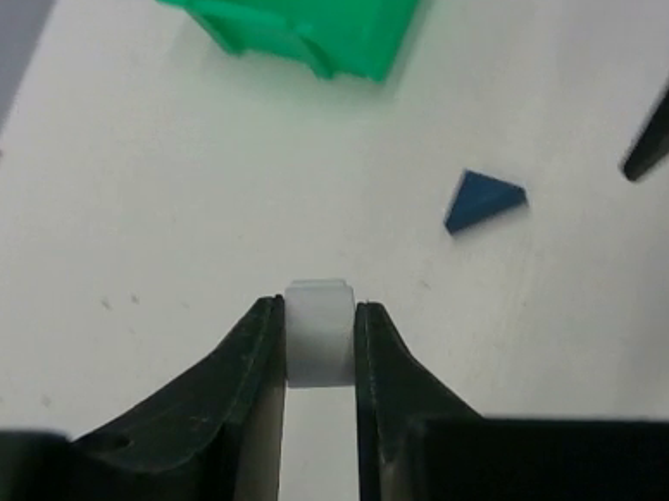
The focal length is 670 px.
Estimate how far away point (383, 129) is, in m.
0.507
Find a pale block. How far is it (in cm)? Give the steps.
Location: (316, 346)
Endpoints: (318, 282), (322, 387)
Size in pixels = sqrt((322 - 318)^2 + (387 - 282)^2) = 105 px
Real size: about 2.4 cm
Depth = focal length * real size / size in pixels = 670 * 2.4 / 105 = 15.3 cm
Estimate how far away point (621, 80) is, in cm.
46.0
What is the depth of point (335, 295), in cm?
14.9
